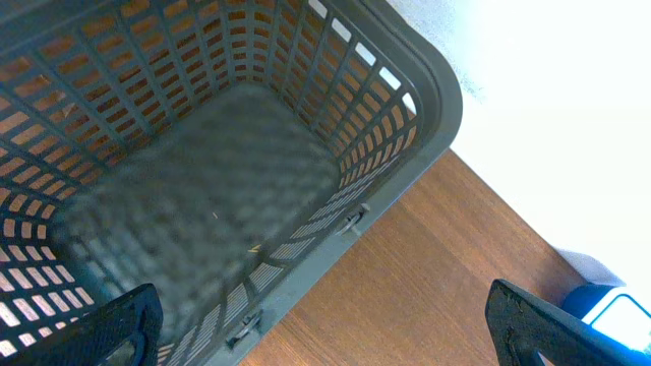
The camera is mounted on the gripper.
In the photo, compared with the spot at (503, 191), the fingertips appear lower.
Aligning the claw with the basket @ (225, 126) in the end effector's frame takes 15.2 cm left and 6.8 cm down.
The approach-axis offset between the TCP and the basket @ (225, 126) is 40.8 cm.
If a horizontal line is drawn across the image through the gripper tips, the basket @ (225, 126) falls above it.
